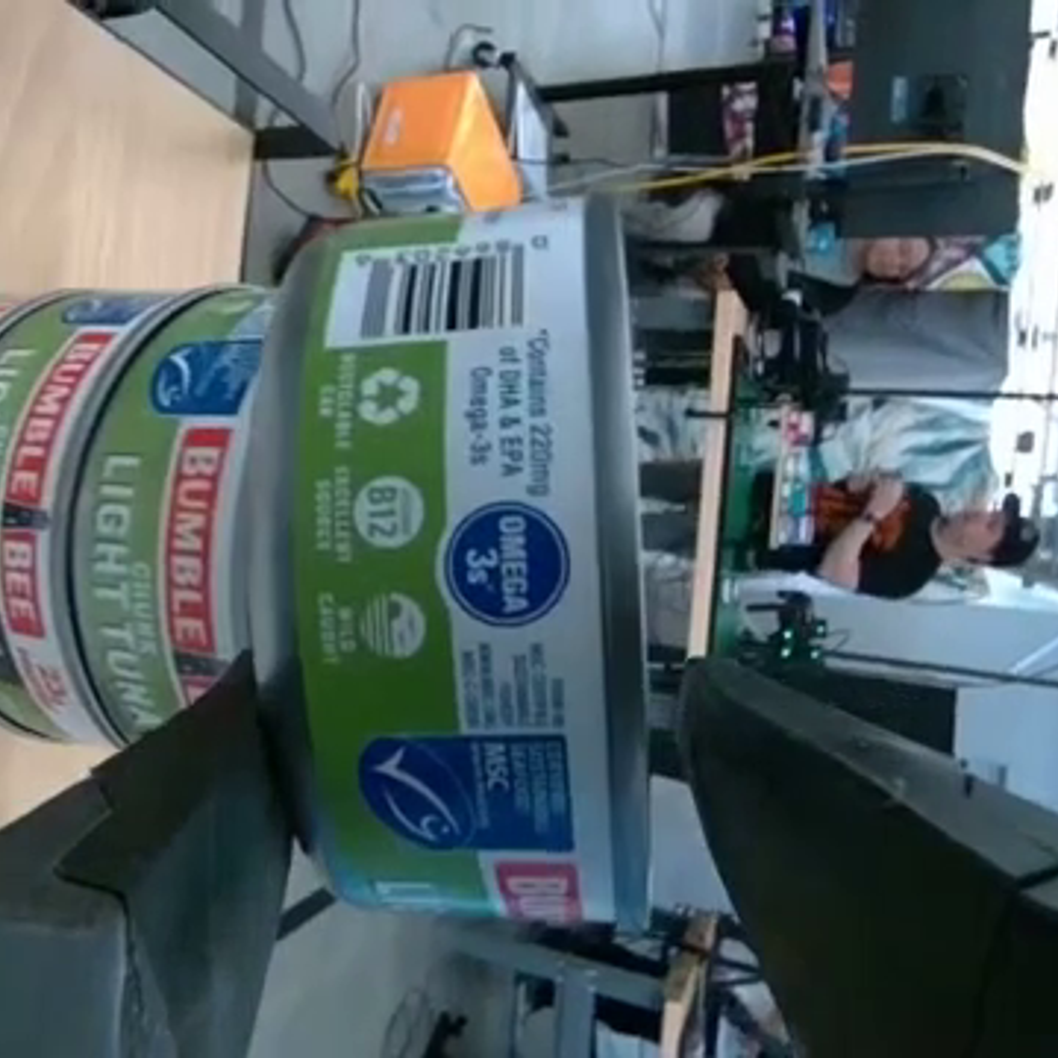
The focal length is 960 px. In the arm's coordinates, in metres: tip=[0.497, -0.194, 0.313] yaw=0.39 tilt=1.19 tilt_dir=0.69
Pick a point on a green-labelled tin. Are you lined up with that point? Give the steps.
Green-labelled tin: pixel (465, 559)
Where the gripper would land, going straight down: (97, 653)
Gap right in the image: about -0.022 m (measured parallel to the ground, though from here the point appears right of the landing spot)
Gap up in the image: about 0.019 m
Image right, in the arm's axes = (cos(yaw), sin(yaw)) = (cos(0.39), sin(0.39)) = (0.925, 0.380)
Image up, in the arm's axes = (-sin(yaw), cos(yaw)) = (-0.380, 0.925)
Move = gap right * image right + gap up * image up = -0.022 * (0.925, 0.380) + 0.019 * (-0.380, 0.925) = (-0.028, 0.009) m
Target = tip + move = (0.497, -0.194) + (-0.028, 0.009) = (0.469, -0.185) m
Length of the move = sqrt((-0.028)^2 + 0.009^2) = 0.029 m
Lined up (within 0.02 m)? 0.029 >= 0.02, so no
